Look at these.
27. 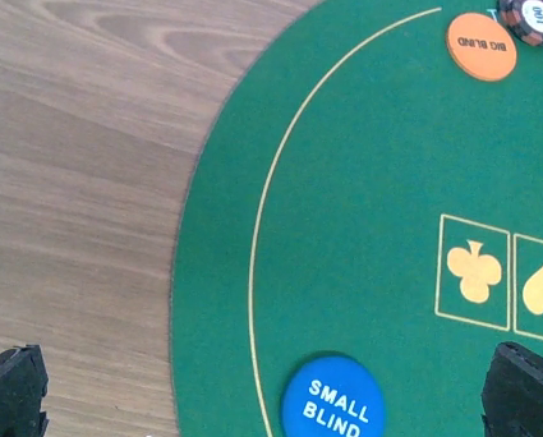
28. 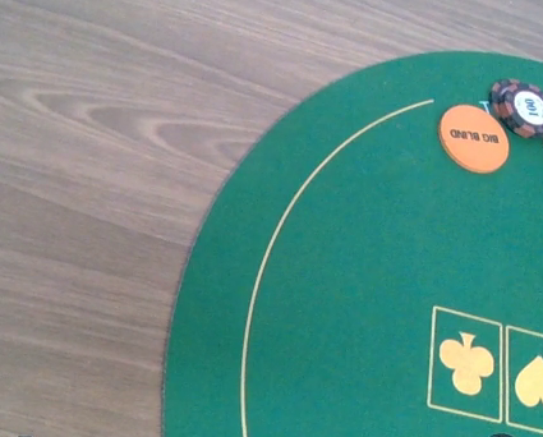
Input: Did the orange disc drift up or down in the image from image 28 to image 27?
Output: Up
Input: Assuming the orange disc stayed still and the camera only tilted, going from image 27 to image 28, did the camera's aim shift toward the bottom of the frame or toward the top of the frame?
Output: Toward the top of the frame
